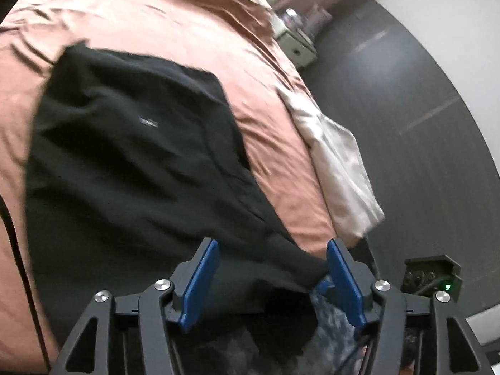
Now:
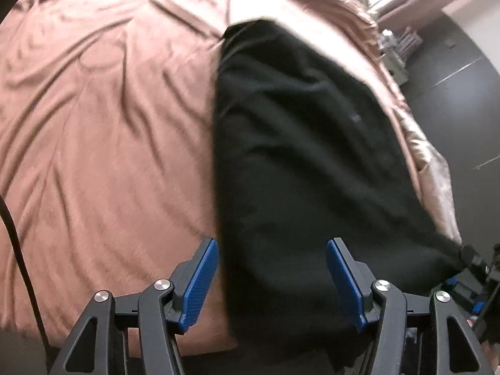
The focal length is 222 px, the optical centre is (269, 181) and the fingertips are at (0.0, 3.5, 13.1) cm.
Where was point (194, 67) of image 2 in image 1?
[22, 114]
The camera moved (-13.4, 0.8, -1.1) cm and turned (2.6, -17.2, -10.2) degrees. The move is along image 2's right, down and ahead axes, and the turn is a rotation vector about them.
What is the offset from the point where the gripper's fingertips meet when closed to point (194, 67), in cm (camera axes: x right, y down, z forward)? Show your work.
Match in image 1: (22, 114)
Lens distortion: too large to triangulate
Estimated depth ≈ 21.0 cm
Right of the camera ≈ -8.2 cm
Down from the camera ≈ -12.5 cm
Offset = (right, down, depth) - fingertips = (-8.2, -12.5, 21.0) - (0.0, 3.5, 13.1) = (-8.2, -16.0, 7.9) cm
Between the fingers? no
